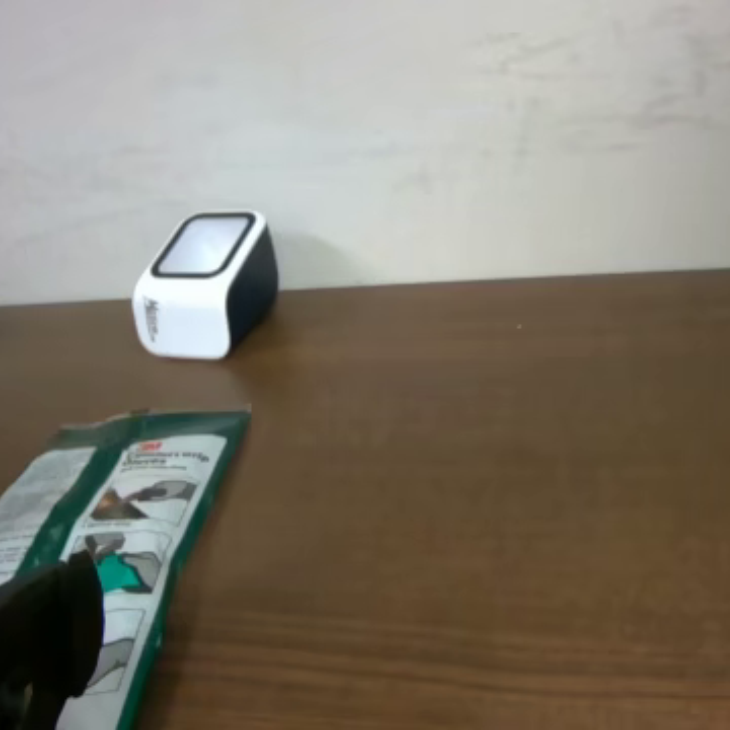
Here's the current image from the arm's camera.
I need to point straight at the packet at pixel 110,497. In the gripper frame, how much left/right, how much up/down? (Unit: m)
left: 0.167m, down: 0.149m
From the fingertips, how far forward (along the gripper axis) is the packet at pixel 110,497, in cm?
22.8cm
